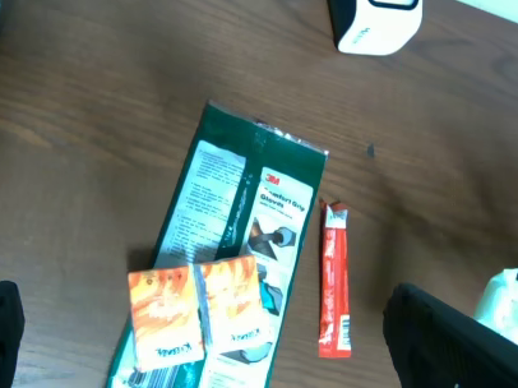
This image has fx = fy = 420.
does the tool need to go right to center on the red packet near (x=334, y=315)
yes

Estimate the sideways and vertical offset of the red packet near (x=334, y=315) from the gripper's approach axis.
right: 12.9 cm, then down: 23.8 cm

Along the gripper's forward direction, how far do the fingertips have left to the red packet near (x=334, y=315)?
approximately 22.1 cm

